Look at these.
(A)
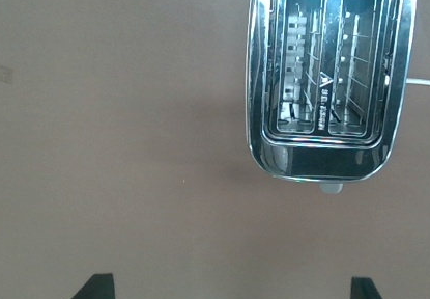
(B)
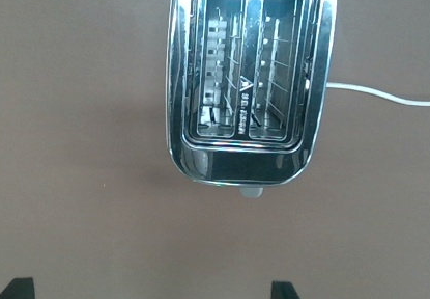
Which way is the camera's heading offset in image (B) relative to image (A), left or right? right
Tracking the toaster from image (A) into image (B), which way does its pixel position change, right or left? left
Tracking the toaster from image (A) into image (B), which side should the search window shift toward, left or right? left
